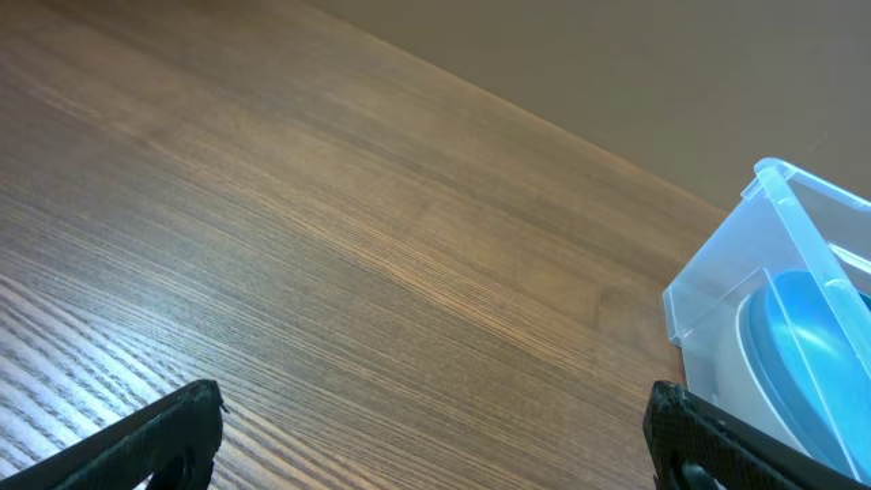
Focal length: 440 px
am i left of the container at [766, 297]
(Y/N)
Y
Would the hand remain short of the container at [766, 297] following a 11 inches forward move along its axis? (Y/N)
N
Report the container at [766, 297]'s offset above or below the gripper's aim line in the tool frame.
down: 3.0 inches
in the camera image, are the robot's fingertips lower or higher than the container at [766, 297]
lower
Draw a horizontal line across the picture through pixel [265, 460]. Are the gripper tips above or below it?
above
